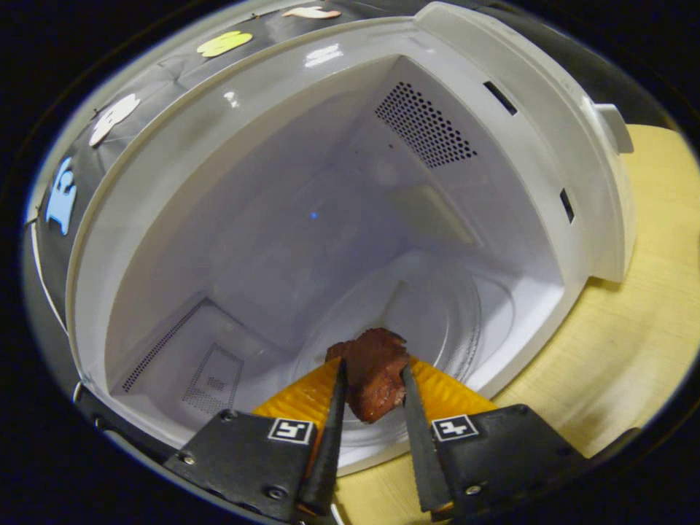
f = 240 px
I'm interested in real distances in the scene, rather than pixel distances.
Quick check: how far is the spot at pixel [340, 214] from the spot at pixel [528, 380]? 31.1 cm
Which is at a greater distance from the camera, the spot at pixel [523, 291] or the spot at pixel [504, 411]? the spot at pixel [523, 291]
If I drew a straight line from the spot at pixel [504, 411] to the spot at pixel [521, 332], how long would it be? 9.7 cm
Depth estimate for the spot at pixel [507, 340], please. 13.0 cm
Depth reading at the spot at pixel [528, 380]? 12.1 cm
What's the depth to the spot at pixel [521, 332]? 12.5 cm
